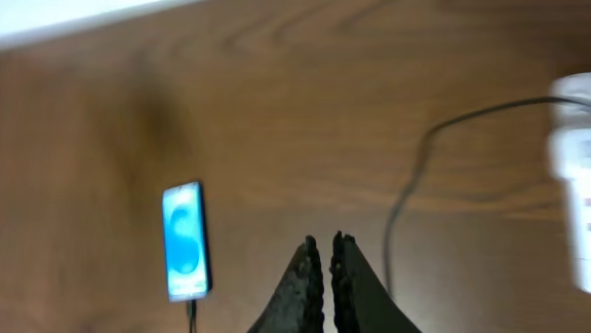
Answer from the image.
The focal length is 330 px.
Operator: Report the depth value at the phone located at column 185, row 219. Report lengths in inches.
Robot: 19.4 inches
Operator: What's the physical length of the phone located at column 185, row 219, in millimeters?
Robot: 164 millimeters
